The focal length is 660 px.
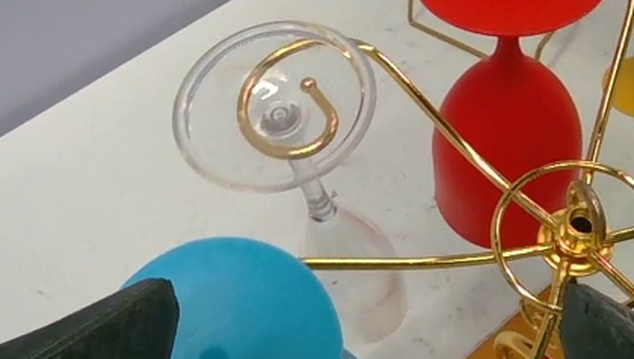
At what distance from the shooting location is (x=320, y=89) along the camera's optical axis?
0.753 feet

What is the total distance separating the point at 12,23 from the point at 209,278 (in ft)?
1.794

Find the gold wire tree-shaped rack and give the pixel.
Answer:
[578,228]

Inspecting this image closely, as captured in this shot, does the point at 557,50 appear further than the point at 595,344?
Yes

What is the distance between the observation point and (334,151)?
0.217m

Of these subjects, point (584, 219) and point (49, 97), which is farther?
point (49, 97)

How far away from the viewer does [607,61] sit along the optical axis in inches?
24.68

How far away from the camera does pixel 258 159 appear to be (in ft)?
0.725

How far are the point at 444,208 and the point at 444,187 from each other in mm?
22

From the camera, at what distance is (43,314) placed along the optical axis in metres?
0.587

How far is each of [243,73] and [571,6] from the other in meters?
0.116

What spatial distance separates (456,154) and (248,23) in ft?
1.548

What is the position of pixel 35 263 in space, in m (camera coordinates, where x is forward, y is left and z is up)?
(0.616, 0.252, -0.077)

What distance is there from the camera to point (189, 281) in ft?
0.626

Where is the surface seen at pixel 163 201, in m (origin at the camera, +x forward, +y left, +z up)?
(0.629, 0.141, -0.022)

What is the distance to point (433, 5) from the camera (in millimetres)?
234

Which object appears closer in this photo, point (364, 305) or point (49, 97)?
point (364, 305)

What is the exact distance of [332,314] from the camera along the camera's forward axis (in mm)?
181
